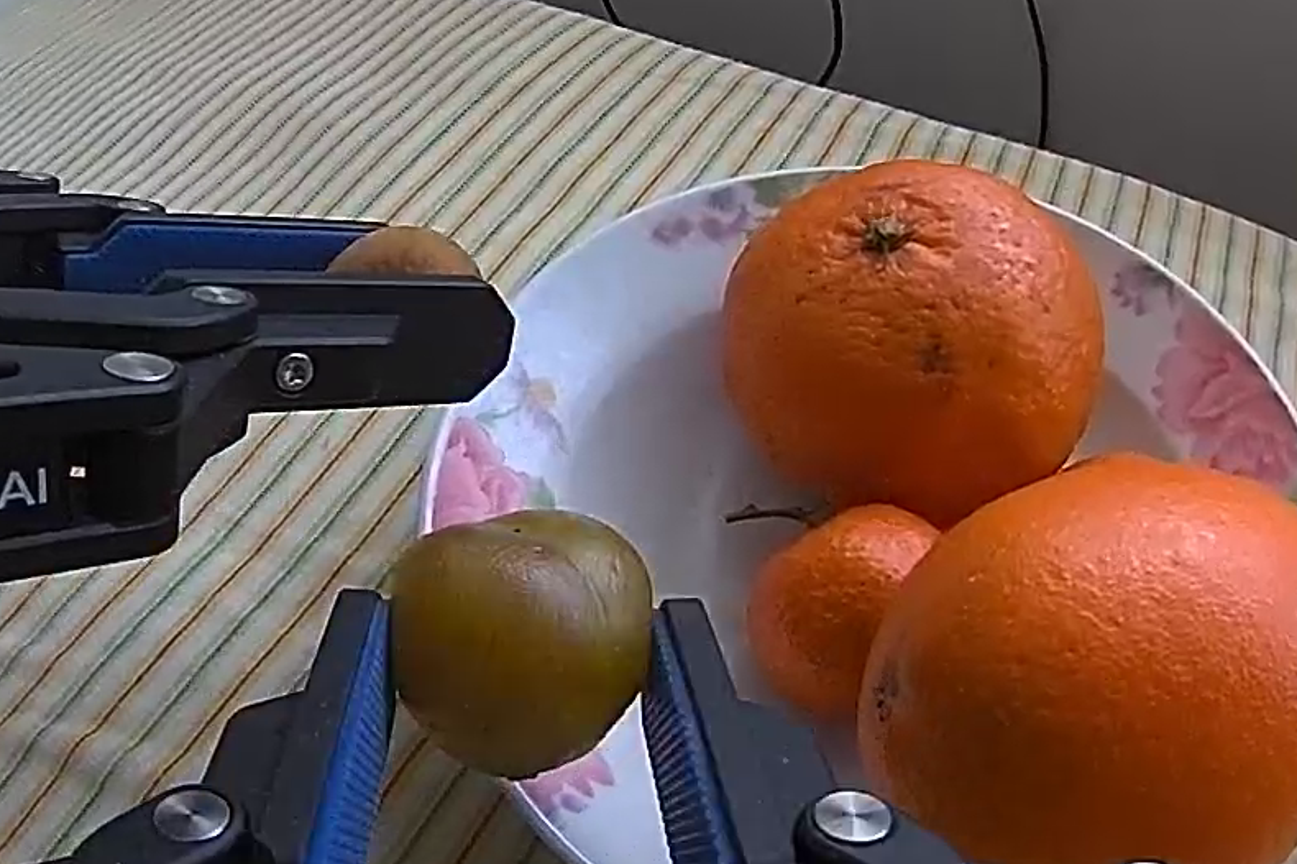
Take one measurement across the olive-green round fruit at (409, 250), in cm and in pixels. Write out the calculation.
Actual size ≈ 2.0 cm
Edge pixels: (345, 249), (467, 251)
Size in pixels = √((467 − 345)² + (251 − 249)²) = 122 px
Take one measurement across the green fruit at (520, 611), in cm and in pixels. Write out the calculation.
Actual size ≈ 3.1 cm
Edge pixels: (513, 515), (534, 774)
Size in pixels = √((534 − 513)² + (774 − 515)²) = 260 px
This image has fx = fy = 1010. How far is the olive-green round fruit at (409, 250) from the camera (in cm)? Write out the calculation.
Distance from the camera = focal length × actual size ÷ size in pixels = 1010 × 2.0 ÷ 122 = 16.6 cm
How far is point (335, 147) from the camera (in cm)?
31.1
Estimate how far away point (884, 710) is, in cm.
11.4
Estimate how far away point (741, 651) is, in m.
0.18
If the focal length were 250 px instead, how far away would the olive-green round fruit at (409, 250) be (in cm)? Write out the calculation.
Distance from the camera = focal length × actual size ÷ size in pixels = 250 × 2.0 ÷ 122 = 4.1 cm
